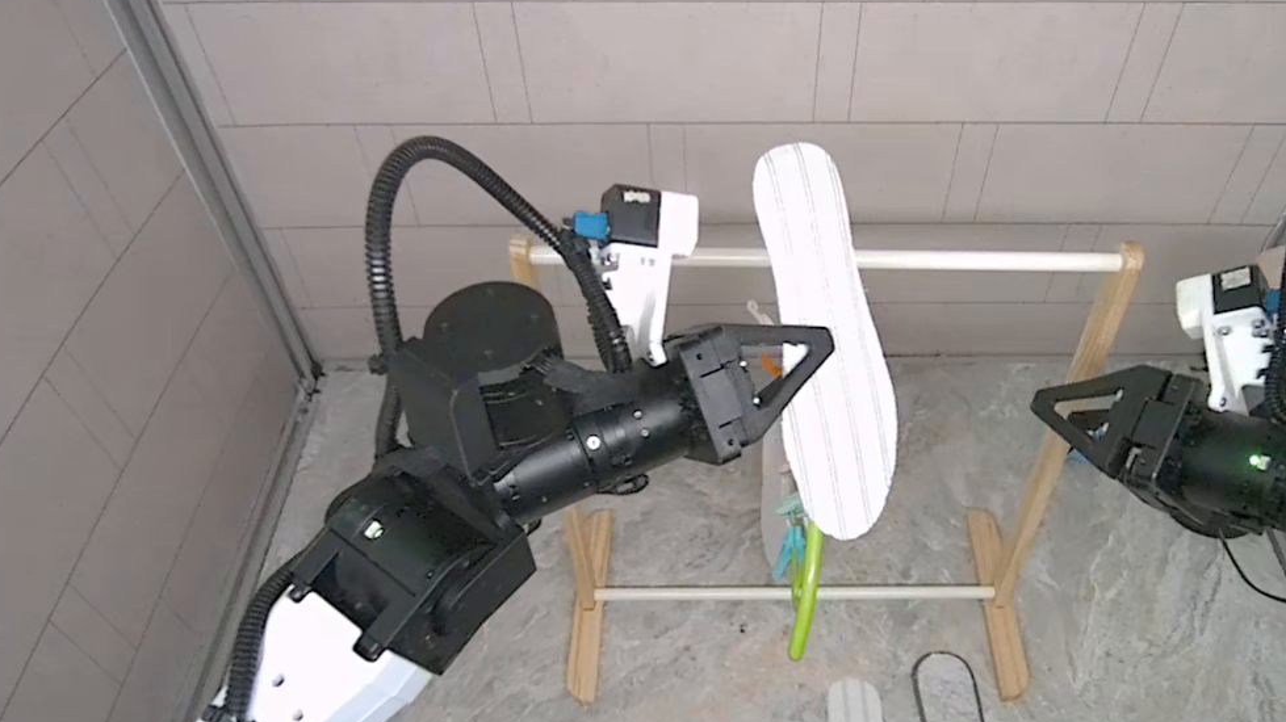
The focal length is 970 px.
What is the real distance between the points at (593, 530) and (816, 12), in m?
0.572
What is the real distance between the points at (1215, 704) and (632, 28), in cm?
86.3
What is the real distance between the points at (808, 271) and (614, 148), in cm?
56.7
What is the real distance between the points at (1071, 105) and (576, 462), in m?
0.768
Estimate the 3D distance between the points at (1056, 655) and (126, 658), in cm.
89.2
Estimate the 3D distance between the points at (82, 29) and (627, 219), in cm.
67.6
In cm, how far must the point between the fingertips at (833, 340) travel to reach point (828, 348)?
0.8
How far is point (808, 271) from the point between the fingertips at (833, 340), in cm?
4.1
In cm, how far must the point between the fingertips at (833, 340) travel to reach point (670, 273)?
10.4
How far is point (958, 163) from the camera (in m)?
1.064
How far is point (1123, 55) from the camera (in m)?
0.965
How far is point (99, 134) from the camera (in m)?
0.852
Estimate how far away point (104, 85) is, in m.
0.861
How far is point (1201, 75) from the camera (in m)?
0.977
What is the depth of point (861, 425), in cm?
55.2
